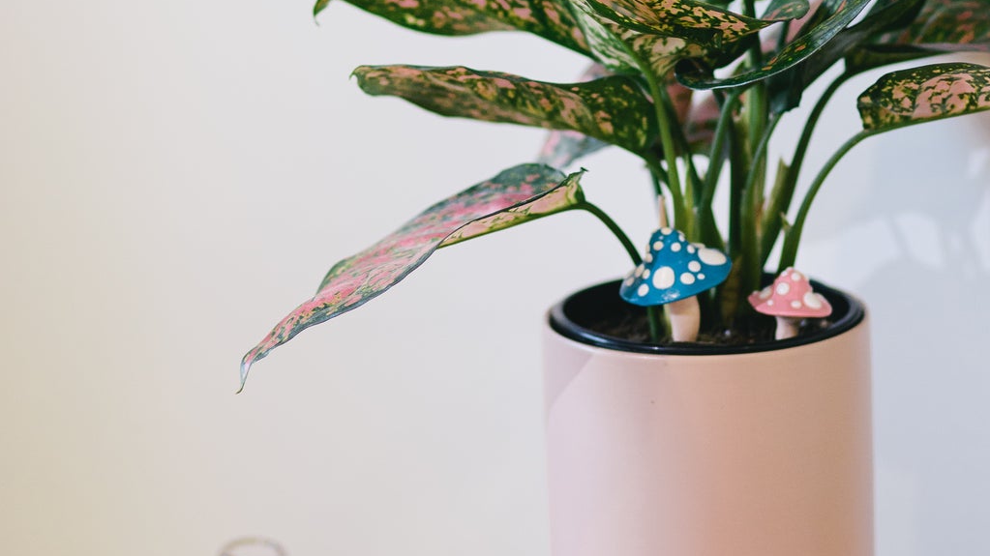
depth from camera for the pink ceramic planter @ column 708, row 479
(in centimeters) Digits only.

139.1

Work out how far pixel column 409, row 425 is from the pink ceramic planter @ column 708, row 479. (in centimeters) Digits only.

47.0

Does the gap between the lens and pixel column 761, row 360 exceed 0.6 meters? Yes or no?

Yes.

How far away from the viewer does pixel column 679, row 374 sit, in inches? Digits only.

54.6

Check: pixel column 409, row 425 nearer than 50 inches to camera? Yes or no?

No.

